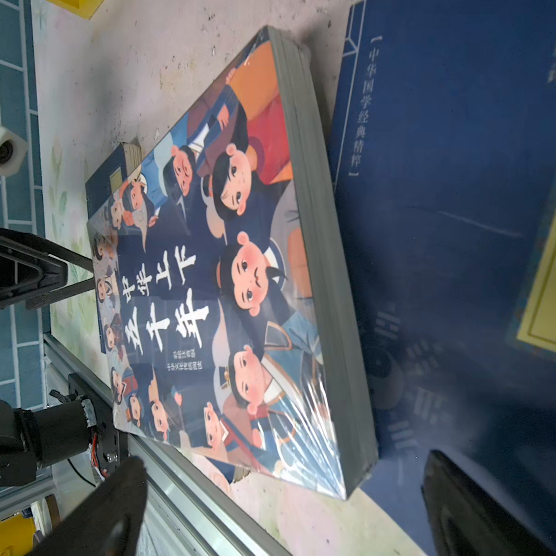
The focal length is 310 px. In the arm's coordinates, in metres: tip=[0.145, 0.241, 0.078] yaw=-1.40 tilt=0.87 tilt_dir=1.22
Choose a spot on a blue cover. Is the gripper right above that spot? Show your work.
Blue cover: at (459, 112)
Where the gripper would land: (331, 435)
Gap right in the picture ≈ 0.032 m
Gap up in the picture ≈ 0.102 m
Picture right, in the arm's axes = (cos(yaw), sin(yaw)) = (cos(-1.40), sin(-1.40)) = (0.170, -0.985)
Picture up, in the arm's axes = (-sin(yaw), cos(yaw)) = (0.985, 0.170)
Move = gap right × picture right + gap up × picture up = 0.032 × (0.170, -0.985) + 0.102 × (0.985, 0.170) = (0.106, -0.014) m
Target = tip + move = (0.145, 0.241) + (0.106, -0.014) = (0.251, 0.227) m
Length of the move = √(0.106² + (-0.014)²) = 0.107 m
Lined up (within 0.02 m)? 0.107 ≥ 0.02, so no
